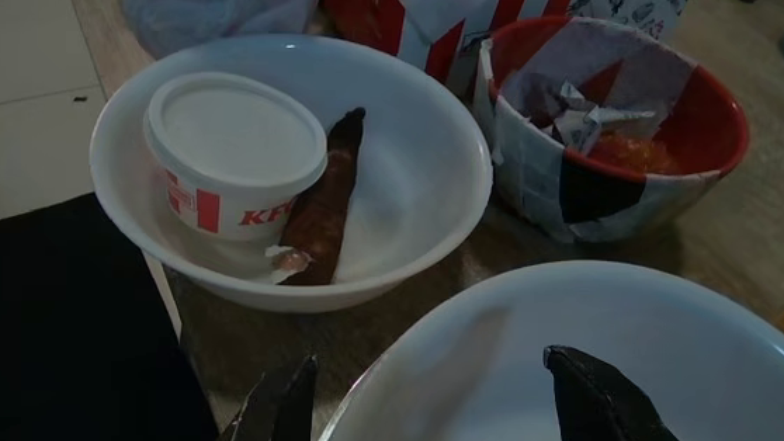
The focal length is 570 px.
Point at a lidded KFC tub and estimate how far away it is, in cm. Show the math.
Position in the image: (233, 145)
Edges: (145, 115), (301, 192)
Size in the image = √((301 − 145)² + (192 − 115)²) = 174 px
Physical size ≈ 5.8 cm
Distance from the camera = focal length × physical size ÷ size in the image = 570 × 5.8 ÷ 174 = 19.0 cm
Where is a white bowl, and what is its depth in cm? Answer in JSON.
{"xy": [403, 173], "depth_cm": 25.2}
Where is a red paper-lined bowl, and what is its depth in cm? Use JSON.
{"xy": [661, 124], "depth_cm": 28.2}
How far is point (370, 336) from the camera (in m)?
0.215
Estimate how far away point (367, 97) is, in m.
0.255
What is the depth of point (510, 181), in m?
0.241
